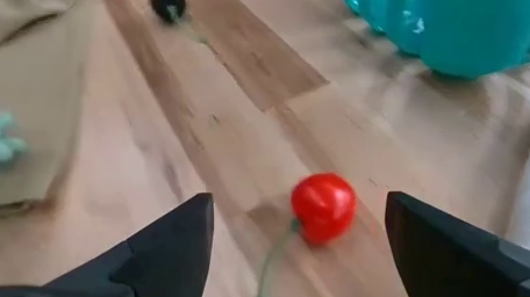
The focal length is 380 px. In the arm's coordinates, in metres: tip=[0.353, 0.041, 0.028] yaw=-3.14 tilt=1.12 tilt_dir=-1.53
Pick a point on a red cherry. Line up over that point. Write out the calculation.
Red cherry: pixel (323, 207)
Spot straight below the gripper: (305, 268)
Gap right in the image: about 0.008 m
Gap up in the image: about 0.014 m
Image right, in the arm's axes = (cos(yaw), sin(yaw)) = (cos(-3.14), sin(-3.14)) = (-1.000, -0.002)
Image up, in the arm's axes = (-sin(yaw), cos(yaw)) = (0.002, -1.000)
Move = gap right * image right + gap up * image up = 0.008 * (-1.000, -0.002) + 0.014 * (0.002, -1.000) = (-0.008, -0.014) m
Goal = tip + move = (0.353, 0.041) + (-0.008, -0.014) = (0.345, 0.027) m
Distance to move = sqrt((-0.008)^2 + (-0.014)^2) = 0.016 m
Lined up already (within 0.02 m)? 0.016 < 0.02, so yes
